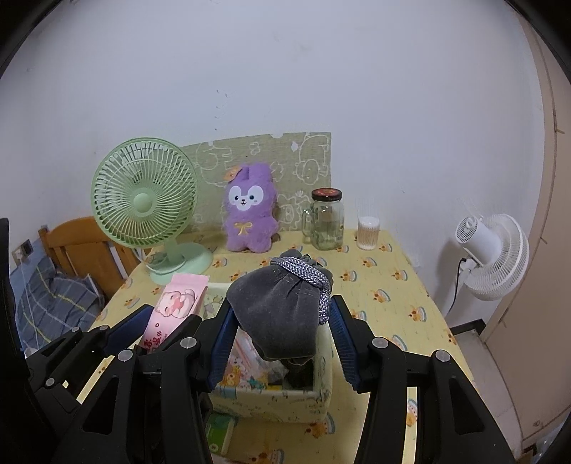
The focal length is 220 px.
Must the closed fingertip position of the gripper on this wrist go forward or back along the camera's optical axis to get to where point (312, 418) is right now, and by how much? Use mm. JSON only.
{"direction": "forward", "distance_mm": 52}

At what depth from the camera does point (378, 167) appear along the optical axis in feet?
1.783

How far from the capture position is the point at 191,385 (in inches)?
2.26

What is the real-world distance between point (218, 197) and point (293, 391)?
21.77 inches

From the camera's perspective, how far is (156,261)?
48.8 centimetres

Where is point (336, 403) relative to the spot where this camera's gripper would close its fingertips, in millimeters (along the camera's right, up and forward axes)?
(64, -162, 87)

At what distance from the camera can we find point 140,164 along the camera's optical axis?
0.986ft

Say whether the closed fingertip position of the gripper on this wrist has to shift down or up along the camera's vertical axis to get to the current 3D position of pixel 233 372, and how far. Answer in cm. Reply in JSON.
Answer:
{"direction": "down", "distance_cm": 11.4}

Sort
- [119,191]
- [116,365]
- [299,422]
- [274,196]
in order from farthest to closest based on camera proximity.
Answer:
[274,196], [119,191], [299,422], [116,365]

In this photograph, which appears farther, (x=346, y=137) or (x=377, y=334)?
(x=346, y=137)

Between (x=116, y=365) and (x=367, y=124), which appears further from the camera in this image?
(x=367, y=124)

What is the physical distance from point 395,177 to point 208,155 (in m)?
0.532

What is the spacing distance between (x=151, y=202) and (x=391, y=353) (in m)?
0.392

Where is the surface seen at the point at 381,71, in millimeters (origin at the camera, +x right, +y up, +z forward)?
(260, 462, 407)

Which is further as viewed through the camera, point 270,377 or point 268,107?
point 268,107

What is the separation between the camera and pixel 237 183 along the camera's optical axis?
52.8 centimetres

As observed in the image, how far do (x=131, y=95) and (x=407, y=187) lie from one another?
88.8 centimetres

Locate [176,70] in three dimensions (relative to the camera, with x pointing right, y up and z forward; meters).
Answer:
(-0.300, 0.484, 0.413)

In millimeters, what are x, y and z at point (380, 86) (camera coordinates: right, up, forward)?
(255, 419, 432)

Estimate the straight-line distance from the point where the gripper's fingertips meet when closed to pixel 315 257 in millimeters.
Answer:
393

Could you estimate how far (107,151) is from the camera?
0.516 m

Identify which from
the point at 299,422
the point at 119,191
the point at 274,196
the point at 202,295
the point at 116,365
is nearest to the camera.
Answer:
the point at 116,365

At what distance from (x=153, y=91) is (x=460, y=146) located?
3.125ft

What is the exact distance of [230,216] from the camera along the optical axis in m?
0.533

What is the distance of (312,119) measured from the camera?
49.4 cm

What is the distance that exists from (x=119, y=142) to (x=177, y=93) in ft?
0.855

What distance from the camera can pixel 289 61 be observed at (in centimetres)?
41.5
